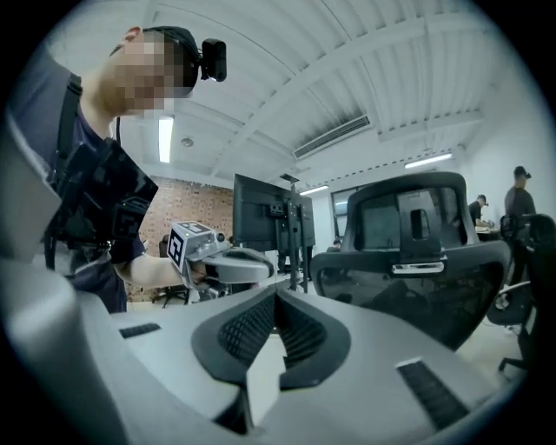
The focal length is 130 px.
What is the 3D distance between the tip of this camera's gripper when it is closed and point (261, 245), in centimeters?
105.3

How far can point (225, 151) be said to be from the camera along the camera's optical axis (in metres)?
2.29

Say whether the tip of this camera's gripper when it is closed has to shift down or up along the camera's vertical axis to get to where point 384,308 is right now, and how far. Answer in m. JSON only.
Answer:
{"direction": "down", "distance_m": 0.158}

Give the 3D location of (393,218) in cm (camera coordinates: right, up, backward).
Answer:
(22.5, 0.5, -20.4)

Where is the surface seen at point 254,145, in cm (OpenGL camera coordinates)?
(-41.7, 145.0, -229.0)

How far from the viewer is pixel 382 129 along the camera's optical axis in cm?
168.9

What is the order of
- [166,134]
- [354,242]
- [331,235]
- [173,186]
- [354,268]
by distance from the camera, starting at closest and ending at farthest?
[354,268], [354,242], [166,134], [173,186], [331,235]

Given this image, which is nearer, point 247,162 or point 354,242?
point 354,242

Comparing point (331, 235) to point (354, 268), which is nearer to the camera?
point (354, 268)

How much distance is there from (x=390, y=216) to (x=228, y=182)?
3.58 m

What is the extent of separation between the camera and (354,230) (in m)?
0.31

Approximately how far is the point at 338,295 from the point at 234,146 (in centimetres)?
246.5

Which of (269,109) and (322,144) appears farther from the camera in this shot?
(322,144)

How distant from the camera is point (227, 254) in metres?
0.21

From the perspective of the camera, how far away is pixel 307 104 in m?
1.44

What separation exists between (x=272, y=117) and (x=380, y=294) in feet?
7.46

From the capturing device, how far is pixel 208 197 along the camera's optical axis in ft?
9.56

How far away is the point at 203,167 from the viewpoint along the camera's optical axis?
109.90 inches

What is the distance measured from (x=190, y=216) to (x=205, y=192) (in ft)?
2.23

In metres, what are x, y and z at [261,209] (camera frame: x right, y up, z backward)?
(-0.138, 0.105, -1.210)

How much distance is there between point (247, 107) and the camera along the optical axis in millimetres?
1455

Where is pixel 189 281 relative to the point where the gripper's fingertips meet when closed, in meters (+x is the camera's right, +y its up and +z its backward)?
(-0.136, -0.046, -0.075)

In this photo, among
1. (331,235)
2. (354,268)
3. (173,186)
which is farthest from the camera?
(331,235)

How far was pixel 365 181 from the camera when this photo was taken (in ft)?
11.18

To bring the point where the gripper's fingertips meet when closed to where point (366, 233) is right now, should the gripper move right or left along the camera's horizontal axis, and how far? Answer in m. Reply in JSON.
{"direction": "right", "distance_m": 0.222}

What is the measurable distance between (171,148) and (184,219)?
149.5cm

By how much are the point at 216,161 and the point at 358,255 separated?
315.0 centimetres
